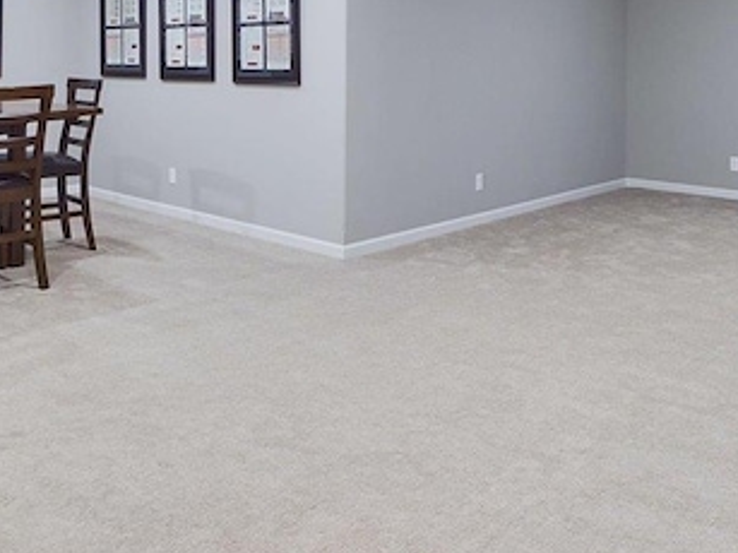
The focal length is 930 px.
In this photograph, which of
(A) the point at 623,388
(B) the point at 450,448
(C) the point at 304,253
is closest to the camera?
(B) the point at 450,448

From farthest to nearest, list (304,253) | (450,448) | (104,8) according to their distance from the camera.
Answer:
1. (104,8)
2. (304,253)
3. (450,448)

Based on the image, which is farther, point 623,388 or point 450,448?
point 623,388

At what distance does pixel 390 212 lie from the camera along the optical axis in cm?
582

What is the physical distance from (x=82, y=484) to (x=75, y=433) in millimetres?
359

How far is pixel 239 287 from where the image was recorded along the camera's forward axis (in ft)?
15.5

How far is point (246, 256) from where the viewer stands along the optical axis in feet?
17.9

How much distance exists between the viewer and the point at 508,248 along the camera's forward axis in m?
5.84

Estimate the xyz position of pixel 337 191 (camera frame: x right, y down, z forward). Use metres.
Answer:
(-0.19, -0.51, 5.44)

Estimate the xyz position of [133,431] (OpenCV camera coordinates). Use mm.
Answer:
(-743, 485, 2891)

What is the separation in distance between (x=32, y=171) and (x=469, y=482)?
2953 mm

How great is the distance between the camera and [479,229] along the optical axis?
647 centimetres

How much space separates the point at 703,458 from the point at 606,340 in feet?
3.76

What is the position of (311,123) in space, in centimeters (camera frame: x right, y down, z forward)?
(-35, -93, 554)

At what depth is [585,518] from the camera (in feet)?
8.20

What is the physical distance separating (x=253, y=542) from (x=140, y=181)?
16.4ft

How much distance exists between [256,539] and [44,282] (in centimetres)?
265

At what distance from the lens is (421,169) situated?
6039 millimetres

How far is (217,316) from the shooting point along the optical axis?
4.19m

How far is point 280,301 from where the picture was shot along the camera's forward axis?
14.7ft

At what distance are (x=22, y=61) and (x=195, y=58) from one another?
1671 mm

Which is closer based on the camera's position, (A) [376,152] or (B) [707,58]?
(A) [376,152]

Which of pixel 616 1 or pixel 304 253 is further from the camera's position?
pixel 616 1
